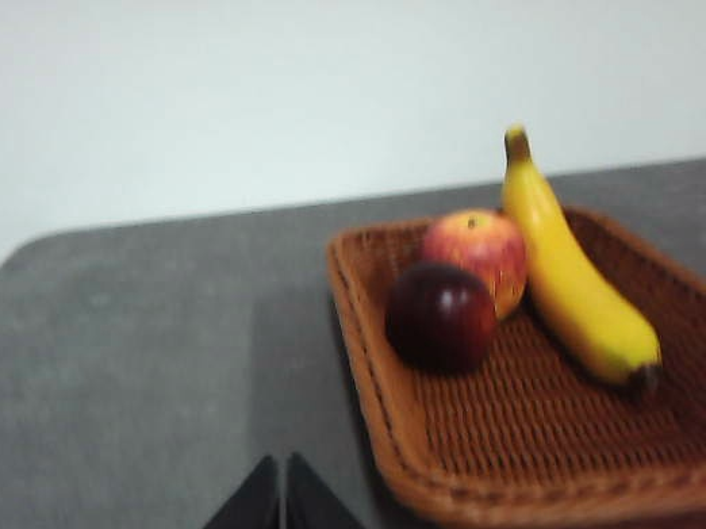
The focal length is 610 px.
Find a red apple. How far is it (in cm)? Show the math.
Location: (479, 252)
Endpoints: (441, 218), (524, 285)
Size in pixels = sqrt((524 - 441)^2 + (285 - 218)^2) = 107 px
Physical size: about 6.8 cm
Depth = focal length * physical size / size in pixels = 610 * 6.8 / 107 = 38.8 cm
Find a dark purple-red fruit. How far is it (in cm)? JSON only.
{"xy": [442, 318], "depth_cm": 34.0}
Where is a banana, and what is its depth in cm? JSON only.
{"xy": [571, 271], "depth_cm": 37.9}
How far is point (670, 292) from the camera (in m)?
0.343
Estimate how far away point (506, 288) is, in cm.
38.8
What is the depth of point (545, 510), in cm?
20.9
